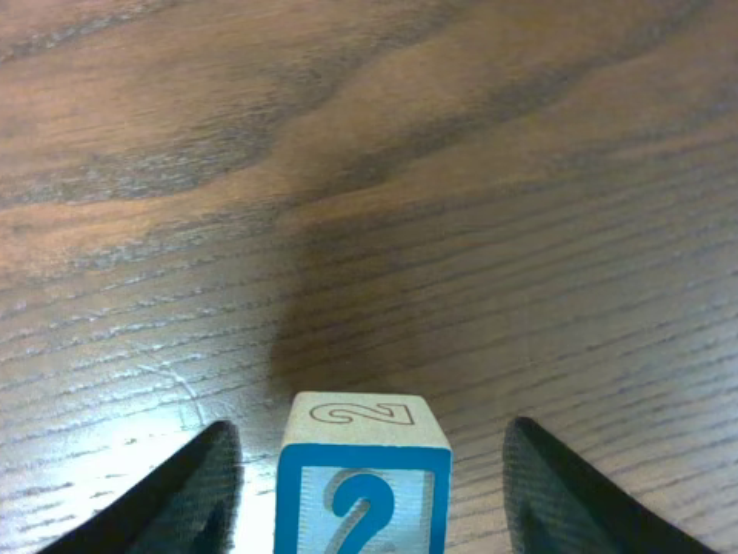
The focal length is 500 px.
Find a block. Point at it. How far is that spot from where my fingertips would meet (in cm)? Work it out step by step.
Where the fingertips would meet: pixel (364, 458), depth ≈ 9.5 cm
Block: pixel (365, 460), depth ≈ 8.3 cm
Ahead = object depth - fingertip depth = 8.3 - 9.5 = -1.2 cm
Right of the fingertips ≈ 0.0 cm
Down from the fingertips ≈ -0.4 cm
Distance = sqrt(ahead^2 + right^2 + down^2) = sqrt((-1.2)^2 + 0.0^2 + (-0.4)^2) = 1.3 cm
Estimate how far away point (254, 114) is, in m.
0.109
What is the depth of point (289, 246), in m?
0.111
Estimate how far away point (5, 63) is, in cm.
10.6
